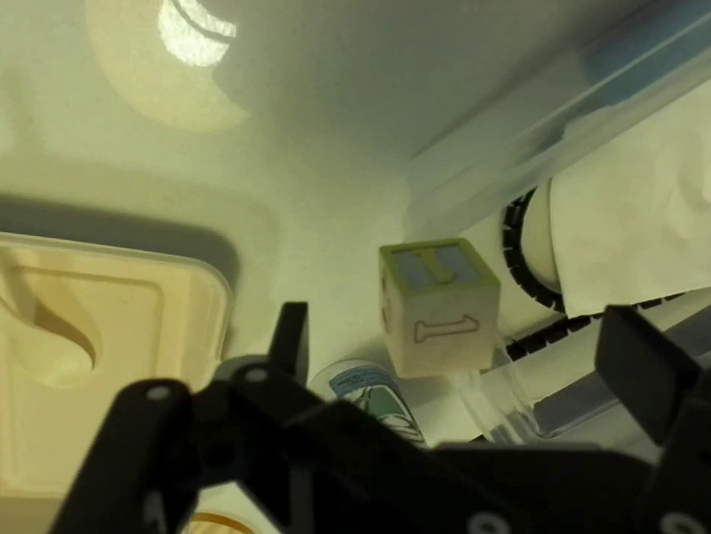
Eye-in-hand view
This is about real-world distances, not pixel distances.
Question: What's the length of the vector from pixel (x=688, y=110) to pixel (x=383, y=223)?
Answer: The actual distance between pixel (x=688, y=110) and pixel (x=383, y=223) is close to 16.8 cm.

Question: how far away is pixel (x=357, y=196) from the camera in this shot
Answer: The range from the camera to pixel (x=357, y=196) is 28.8 cm.

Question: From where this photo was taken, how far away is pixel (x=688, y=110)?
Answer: Pixel (x=688, y=110) has a depth from the camera of 28.4 cm.

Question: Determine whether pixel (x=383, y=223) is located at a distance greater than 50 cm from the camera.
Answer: No

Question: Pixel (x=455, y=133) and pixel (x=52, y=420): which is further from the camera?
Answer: Ranking pixel (x=455, y=133) and pixel (x=52, y=420) by depth, the farther comes out as pixel (x=52, y=420).

